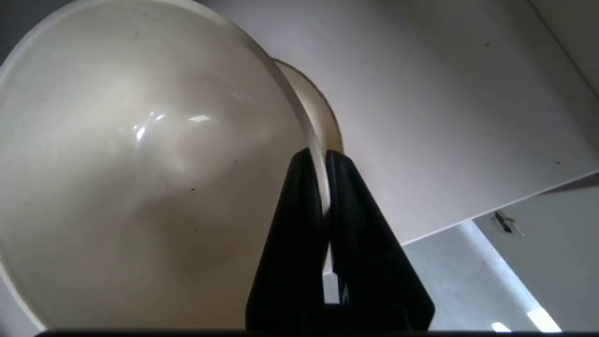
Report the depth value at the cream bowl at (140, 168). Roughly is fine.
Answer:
~179 millimeters
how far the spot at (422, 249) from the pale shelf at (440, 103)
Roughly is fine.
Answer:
~442 millimeters
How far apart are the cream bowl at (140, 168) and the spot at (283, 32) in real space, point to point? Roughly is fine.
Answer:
~133 millimeters
